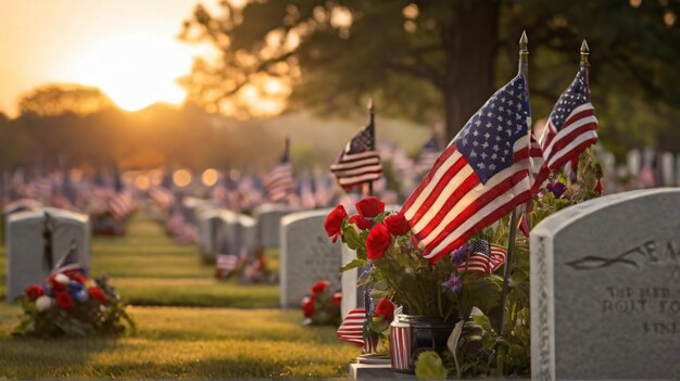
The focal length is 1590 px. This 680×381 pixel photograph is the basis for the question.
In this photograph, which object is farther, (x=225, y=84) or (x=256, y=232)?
(x=225, y=84)

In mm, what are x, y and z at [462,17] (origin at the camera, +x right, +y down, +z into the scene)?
(3136, -4432, 40875)

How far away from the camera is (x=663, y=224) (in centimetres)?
974

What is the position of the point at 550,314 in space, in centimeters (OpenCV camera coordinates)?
(129, 76, 979)

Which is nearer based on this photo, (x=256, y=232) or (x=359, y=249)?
(x=359, y=249)

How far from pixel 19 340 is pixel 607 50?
27.2 meters

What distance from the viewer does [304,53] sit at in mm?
41000

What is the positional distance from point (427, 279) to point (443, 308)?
25cm

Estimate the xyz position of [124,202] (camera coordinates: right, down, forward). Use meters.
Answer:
(-6.81, 0.38, 50.28)

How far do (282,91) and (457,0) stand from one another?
8.98m

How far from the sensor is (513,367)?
1101 centimetres

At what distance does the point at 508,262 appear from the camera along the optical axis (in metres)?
10.9

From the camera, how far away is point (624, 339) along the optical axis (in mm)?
9766

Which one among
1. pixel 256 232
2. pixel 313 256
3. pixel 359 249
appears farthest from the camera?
pixel 256 232

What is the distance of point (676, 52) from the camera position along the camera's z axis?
3656 centimetres

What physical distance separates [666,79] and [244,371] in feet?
94.5

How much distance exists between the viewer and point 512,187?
35.0ft

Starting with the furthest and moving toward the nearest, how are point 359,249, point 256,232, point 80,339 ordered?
point 256,232, point 80,339, point 359,249

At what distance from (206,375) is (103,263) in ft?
69.3

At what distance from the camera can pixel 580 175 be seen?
41.2 ft

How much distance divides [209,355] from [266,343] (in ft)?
5.07

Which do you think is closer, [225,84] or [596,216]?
[596,216]

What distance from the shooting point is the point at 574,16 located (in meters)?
35.7
